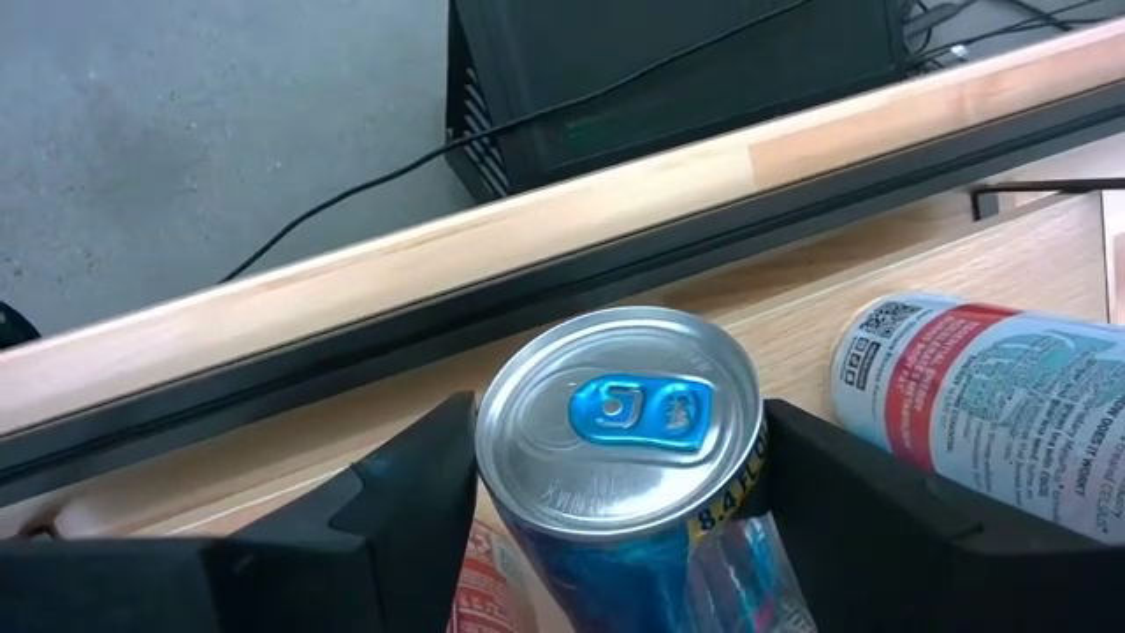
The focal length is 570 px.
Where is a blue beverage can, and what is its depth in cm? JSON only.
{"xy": [623, 428], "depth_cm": 9.2}
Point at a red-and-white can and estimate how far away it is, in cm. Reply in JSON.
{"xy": [978, 385], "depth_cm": 14.2}
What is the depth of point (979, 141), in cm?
21.8
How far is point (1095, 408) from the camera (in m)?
0.118
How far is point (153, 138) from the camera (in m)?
0.880
